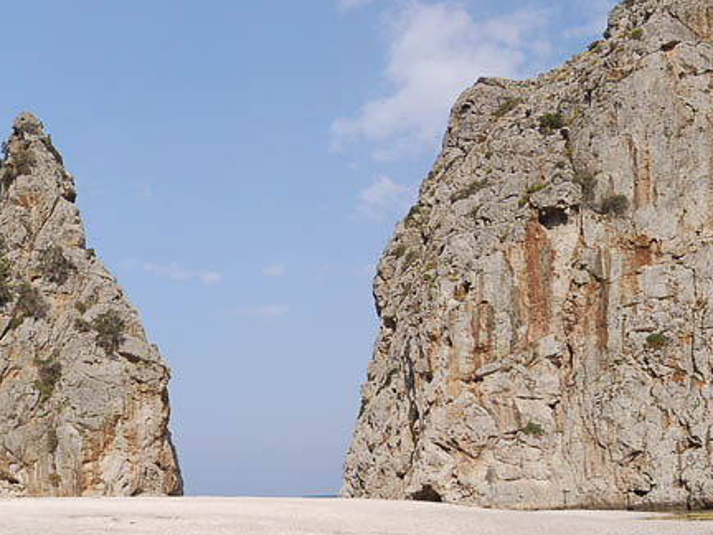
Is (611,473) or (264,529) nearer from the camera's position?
(264,529)

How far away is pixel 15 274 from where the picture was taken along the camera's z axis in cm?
5701

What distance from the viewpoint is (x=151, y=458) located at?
172 ft

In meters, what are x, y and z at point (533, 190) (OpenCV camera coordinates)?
(9.19, -3.96, 60.05)

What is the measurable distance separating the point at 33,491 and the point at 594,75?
1393 inches

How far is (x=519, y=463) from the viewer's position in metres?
54.3

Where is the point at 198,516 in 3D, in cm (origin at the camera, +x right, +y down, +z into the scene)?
(-392, 621, 2941)

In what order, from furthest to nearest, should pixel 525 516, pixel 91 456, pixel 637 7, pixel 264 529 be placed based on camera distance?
1. pixel 637 7
2. pixel 91 456
3. pixel 525 516
4. pixel 264 529

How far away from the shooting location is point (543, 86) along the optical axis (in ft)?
233

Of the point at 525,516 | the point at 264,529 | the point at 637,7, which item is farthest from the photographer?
the point at 637,7

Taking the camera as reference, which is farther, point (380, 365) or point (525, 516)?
point (380, 365)

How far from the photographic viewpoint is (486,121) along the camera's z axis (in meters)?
71.5

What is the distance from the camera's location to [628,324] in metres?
55.1

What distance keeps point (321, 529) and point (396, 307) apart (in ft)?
138

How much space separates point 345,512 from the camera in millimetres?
33257

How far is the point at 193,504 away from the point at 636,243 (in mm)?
29673

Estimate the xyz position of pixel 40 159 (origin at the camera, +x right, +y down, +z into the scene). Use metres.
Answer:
(-15.95, -5.47, 60.10)

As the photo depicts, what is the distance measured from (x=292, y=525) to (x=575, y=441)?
2889cm

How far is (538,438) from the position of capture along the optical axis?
179 ft

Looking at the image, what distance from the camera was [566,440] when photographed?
54392 mm

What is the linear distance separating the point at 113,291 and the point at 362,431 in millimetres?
18274

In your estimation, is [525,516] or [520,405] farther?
[520,405]

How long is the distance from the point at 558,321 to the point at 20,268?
26247 mm
